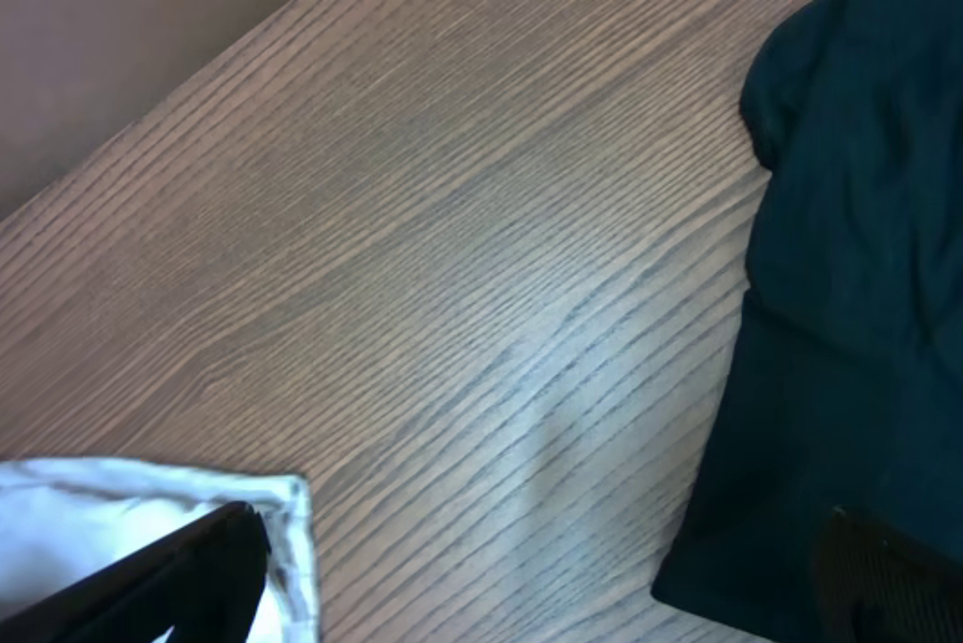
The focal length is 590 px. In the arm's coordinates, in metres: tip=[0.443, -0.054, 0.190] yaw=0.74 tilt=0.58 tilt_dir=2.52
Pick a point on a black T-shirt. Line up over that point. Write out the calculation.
Black T-shirt: pixel (922, 406)
Spot straight below the gripper: (592, 447)
Offset right in the image: about 0.148 m
Offset up in the image: about 0.021 m
Image right, in the arm's axes = (cos(yaw), sin(yaw)) = (cos(0.74), sin(0.74)) = (0.738, 0.674)
Image up, in the arm's axes = (-sin(yaw), cos(yaw)) = (-0.674, 0.738)
Move = offset right * image right + offset up * image up = 0.148 * (0.738, 0.674) + 0.021 * (-0.674, 0.738) = (0.095, 0.115) m
New position = tip + move = (0.443, -0.054) + (0.095, 0.115) = (0.538, 0.061) m
Distance to move = sqrt(0.095^2 + 0.115^2) = 0.149 m
Already lined up (within 0.02 m)? 0.149 >= 0.02, so no
